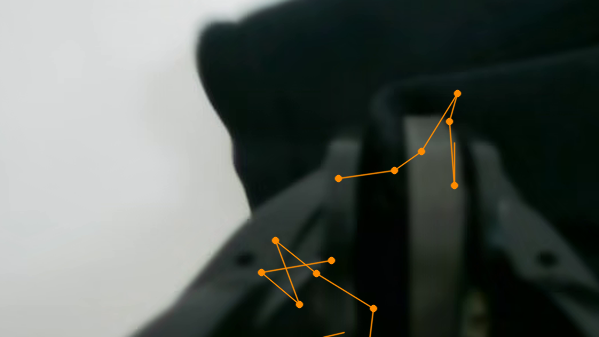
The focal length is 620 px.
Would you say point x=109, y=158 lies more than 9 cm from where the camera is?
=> Yes.
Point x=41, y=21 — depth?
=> Approx. 21.8 cm.
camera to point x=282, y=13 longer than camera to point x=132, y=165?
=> No.
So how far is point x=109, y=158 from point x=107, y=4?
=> Approx. 4.7 cm.
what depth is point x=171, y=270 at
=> Approx. 19.9 cm.
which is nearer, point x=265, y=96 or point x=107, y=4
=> Point x=265, y=96.
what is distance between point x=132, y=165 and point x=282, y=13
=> Approx. 7.2 cm.
